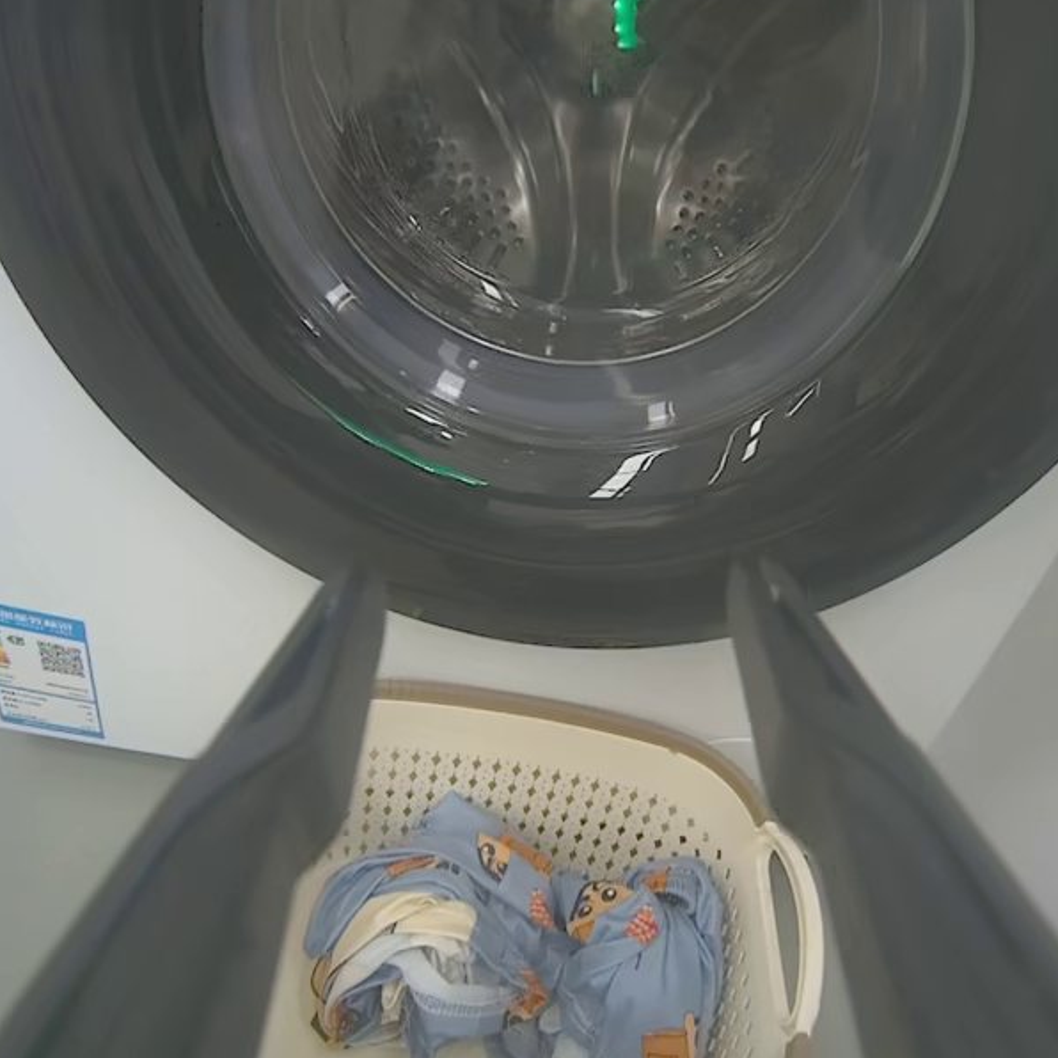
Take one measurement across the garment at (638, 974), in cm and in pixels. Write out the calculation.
Actual size ~ 8.4 cm
Edge pixels: (563, 974), (721, 974)
Size in the image = 721 - 563 = 158 px
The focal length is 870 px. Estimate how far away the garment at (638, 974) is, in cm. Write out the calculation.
Depth = focal length * actual size / size in the image = 870 * 8.4 / 158 = 46.3 cm
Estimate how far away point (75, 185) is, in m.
0.345
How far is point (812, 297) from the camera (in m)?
0.411
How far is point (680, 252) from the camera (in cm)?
41.9
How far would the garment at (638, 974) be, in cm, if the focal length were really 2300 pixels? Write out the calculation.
Depth = focal length * actual size / size in the image = 2300 * 8.4 / 158 = 122.3 cm
